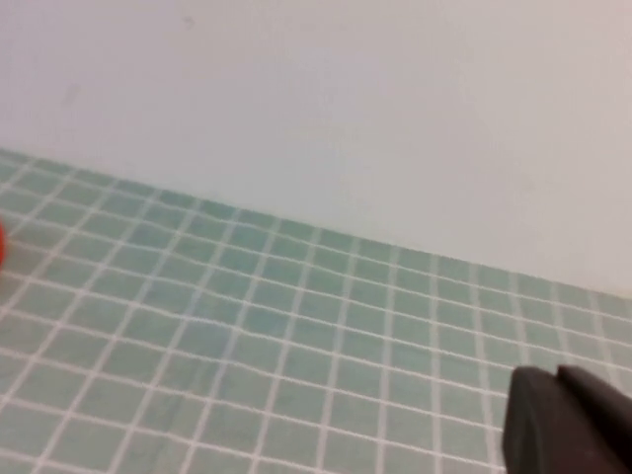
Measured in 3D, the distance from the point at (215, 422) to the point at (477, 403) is 236 mm.
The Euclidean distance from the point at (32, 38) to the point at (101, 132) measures 115 mm.
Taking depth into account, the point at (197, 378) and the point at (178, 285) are 115 mm apart.
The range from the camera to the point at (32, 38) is 620 mm.
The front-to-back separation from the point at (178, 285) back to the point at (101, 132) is 97 mm.
